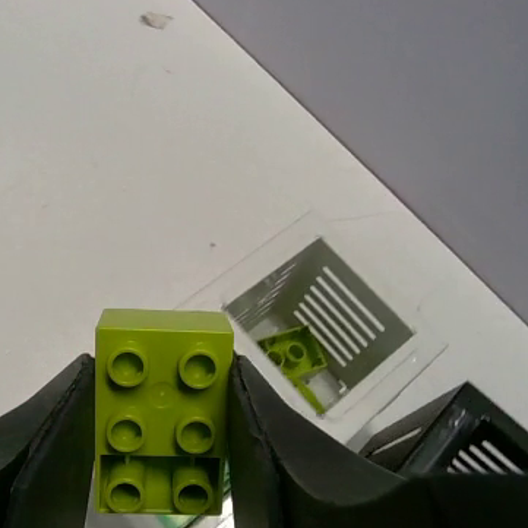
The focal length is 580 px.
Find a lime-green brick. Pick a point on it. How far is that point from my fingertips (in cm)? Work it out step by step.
Where the fingertips would meet: at (163, 369), depth ≈ 14.9 cm
Lime-green brick: at (163, 361), depth ≈ 13.3 cm
Ahead = object depth - fingertip depth = 13.3 - 14.9 = -1.6 cm
Right of the fingertips ≈ 0.1 cm
Down from the fingertips ≈ -0.4 cm
Total distance = sqrt(ahead^2 + right^2 + down^2) = sqrt((-1.6)^2 + 0.1^2 + (-0.4)^2) = 1.7 cm
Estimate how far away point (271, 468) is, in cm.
7.9
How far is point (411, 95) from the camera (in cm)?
44.1
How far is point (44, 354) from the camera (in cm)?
41.7
